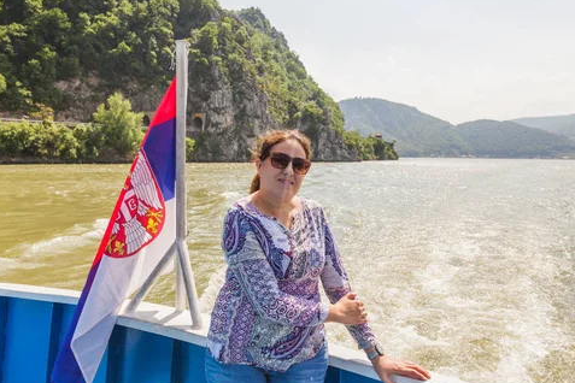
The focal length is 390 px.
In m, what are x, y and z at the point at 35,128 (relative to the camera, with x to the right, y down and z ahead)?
(-25.65, -6.44, 39.44)

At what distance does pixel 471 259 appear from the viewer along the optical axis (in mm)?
9081

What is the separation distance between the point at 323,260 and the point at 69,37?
79.0 meters

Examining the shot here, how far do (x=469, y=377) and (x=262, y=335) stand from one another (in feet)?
12.2

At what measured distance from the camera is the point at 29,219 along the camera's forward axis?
1075cm

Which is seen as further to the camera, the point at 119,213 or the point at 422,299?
the point at 422,299

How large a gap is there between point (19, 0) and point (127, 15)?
17432 millimetres

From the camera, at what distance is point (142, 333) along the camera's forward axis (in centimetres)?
212

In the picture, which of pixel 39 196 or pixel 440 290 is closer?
pixel 440 290

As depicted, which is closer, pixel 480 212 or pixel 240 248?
pixel 240 248

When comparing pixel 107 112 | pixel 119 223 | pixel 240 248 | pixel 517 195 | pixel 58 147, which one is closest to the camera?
pixel 240 248

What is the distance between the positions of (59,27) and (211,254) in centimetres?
7460

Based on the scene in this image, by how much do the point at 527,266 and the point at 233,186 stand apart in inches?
711

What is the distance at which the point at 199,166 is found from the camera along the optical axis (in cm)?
5318

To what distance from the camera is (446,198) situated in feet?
75.2

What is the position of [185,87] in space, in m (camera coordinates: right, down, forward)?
(-0.56, -0.57, 2.13)

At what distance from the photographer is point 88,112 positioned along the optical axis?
62.6 metres

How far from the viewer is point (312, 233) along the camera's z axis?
157 cm

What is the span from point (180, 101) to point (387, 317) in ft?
15.6

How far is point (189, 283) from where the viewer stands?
202 centimetres

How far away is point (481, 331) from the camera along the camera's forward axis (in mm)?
5298

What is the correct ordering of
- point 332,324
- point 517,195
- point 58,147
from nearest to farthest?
point 332,324, point 517,195, point 58,147

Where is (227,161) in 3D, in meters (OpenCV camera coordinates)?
(-11.43, -5.60, 74.01)
